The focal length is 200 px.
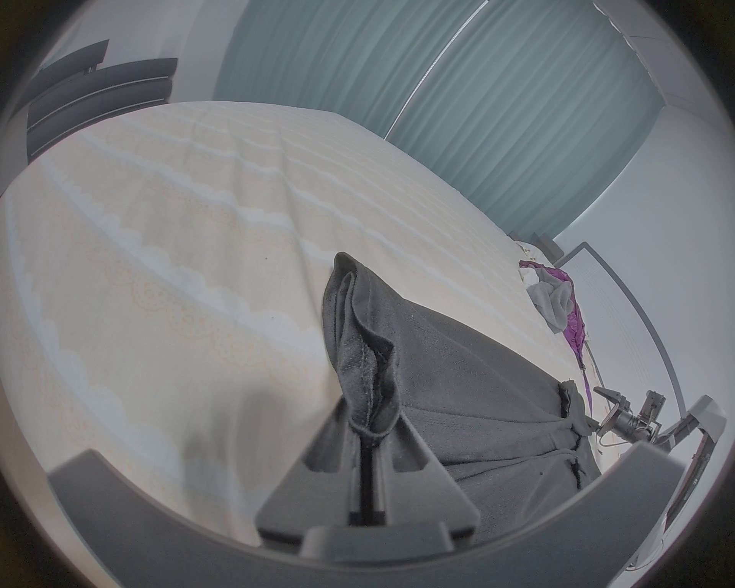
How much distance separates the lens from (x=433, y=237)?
0.308 m

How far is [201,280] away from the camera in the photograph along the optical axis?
9.3 centimetres

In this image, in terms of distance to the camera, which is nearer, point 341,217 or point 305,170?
point 341,217

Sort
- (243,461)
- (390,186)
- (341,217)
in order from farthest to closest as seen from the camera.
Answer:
(390,186), (341,217), (243,461)

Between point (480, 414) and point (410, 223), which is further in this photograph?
point (410, 223)

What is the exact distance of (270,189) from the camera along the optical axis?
0.167m

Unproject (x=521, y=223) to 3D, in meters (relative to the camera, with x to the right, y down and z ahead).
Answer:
(1.372, -0.629, 1.429)

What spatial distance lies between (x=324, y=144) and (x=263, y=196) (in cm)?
29.8

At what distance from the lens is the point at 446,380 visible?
0.433 feet

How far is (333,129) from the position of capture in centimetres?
50.8

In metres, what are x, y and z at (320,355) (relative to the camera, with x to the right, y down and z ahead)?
(-0.027, 0.034, 0.109)

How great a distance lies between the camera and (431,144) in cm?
118.5

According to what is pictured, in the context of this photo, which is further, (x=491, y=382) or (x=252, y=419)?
(x=491, y=382)

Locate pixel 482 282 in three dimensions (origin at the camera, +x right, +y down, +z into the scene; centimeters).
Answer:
(19.6, -2.1, 30.9)

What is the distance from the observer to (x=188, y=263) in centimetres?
9.2

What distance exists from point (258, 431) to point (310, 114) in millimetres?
906

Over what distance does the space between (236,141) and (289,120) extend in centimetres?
30.2

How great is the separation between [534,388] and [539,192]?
5.939 ft

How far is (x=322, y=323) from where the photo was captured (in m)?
0.121

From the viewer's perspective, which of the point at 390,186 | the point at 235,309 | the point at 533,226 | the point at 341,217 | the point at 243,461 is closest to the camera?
the point at 243,461

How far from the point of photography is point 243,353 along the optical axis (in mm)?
88

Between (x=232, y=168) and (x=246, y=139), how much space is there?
0.115m

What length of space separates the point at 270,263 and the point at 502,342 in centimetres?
28.3
